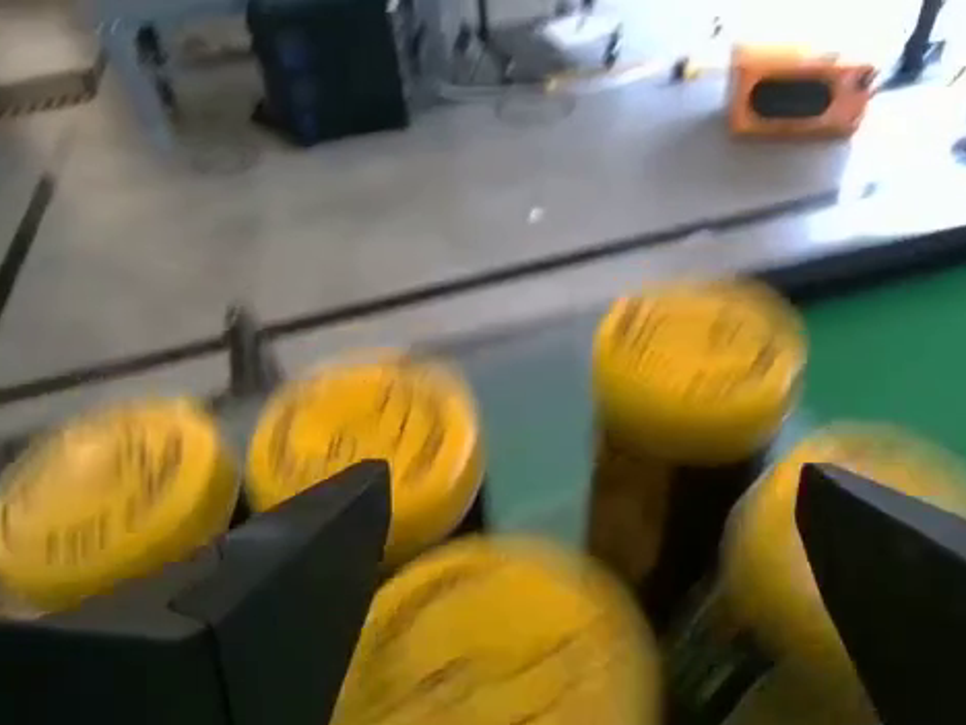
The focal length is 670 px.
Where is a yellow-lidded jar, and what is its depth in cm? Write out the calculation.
Pixel: (382, 410)
Edges: (269, 402), (478, 491)
Apparent size = √((478 − 269)² + (491 − 402)²) = 227 px
Real size ≈ 5.1 cm
Distance = focal length × real size ÷ apparent size = 670 × 5.1 ÷ 227 = 15.1 cm
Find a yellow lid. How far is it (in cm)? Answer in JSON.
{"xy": [112, 496], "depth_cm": 13.3}
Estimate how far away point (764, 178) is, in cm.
207.0
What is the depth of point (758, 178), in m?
2.07
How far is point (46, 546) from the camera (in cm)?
12.6
